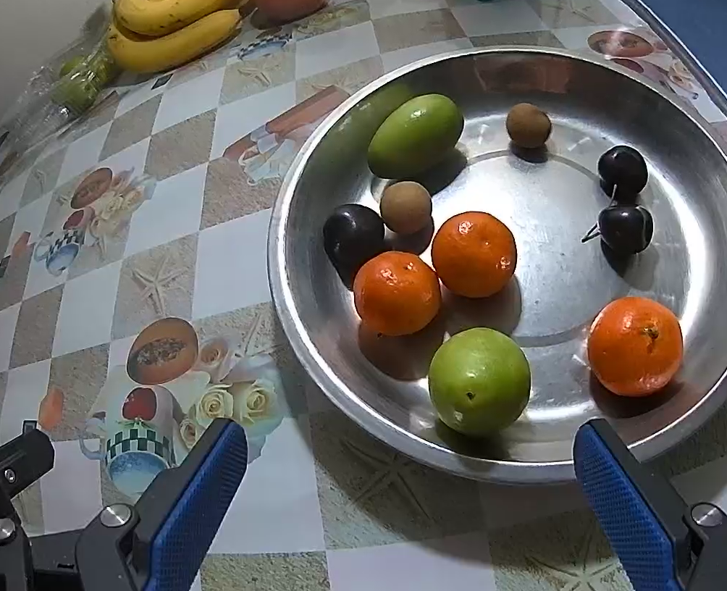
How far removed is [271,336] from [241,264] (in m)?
0.05

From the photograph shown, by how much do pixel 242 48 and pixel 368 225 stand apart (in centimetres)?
27.5

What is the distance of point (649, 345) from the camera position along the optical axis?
136 millimetres

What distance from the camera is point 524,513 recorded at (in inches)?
5.94

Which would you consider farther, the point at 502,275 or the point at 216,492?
the point at 502,275

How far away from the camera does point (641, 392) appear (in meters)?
0.14

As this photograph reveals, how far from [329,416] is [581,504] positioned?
114 millimetres

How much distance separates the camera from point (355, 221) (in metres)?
0.21

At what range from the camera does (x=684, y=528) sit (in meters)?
0.06

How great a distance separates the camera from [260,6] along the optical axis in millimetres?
351

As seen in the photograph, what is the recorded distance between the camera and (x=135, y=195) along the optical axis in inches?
11.94

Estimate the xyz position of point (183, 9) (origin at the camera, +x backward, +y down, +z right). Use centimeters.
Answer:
(-34.3, -27.6, -18.2)

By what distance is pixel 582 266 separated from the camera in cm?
19.0

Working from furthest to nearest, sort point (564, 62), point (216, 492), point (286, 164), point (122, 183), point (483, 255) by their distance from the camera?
point (122, 183) > point (286, 164) > point (564, 62) > point (483, 255) > point (216, 492)

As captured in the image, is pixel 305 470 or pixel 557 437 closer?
pixel 557 437

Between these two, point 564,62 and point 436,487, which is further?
point 564,62

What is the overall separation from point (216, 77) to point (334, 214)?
0.23m

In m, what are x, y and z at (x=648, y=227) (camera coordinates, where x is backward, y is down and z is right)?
(-0.170, -0.032, 0.128)

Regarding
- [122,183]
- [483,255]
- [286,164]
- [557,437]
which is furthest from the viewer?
[122,183]

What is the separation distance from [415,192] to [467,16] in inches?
8.25

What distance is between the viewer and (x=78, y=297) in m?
0.28

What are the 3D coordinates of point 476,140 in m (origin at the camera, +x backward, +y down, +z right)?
(-0.238, -0.090, 0.064)

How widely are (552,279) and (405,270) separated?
0.232 ft
